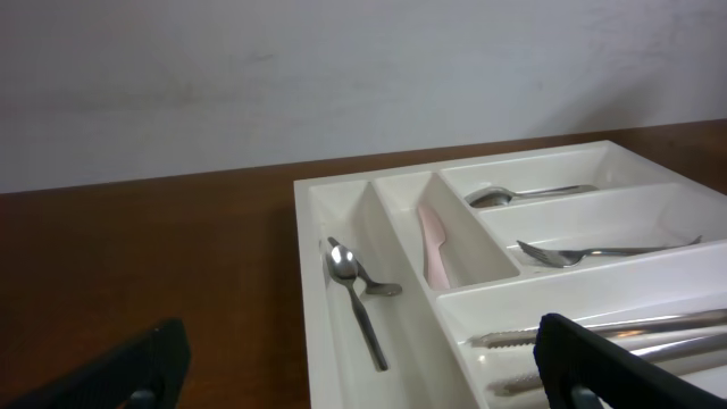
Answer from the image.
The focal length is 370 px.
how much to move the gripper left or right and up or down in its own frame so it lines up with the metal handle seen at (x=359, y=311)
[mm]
The alignment correction needed for the metal handle seen at (x=359, y=311) in the gripper's frame is 4 millimeters to the left and 157 millimeters down.
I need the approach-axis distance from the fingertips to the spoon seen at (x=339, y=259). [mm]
Approx. 237 millimeters.
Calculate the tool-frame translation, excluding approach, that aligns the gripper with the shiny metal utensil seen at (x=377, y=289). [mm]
In the gripper's own frame, pointing the fingers straight at the shiny metal utensil seen at (x=377, y=289) calls for a shift of 13 millimeters to the right and 151 millimeters down.
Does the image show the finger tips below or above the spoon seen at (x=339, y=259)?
The finger tips appear below the spoon seen at (x=339, y=259) in the image.
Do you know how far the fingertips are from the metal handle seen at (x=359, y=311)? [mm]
239 millimeters.
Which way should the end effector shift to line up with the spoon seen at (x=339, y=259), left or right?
The answer is left.
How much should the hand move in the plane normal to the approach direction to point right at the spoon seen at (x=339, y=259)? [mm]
In gripper coordinates, pointing the fingers straight at the spoon seen at (x=339, y=259) calls for a shift of 25 millimeters to the left and 140 millimeters down.
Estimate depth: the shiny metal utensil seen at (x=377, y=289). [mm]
Its depth is about 346 millimeters.
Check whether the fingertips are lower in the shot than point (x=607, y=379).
No.
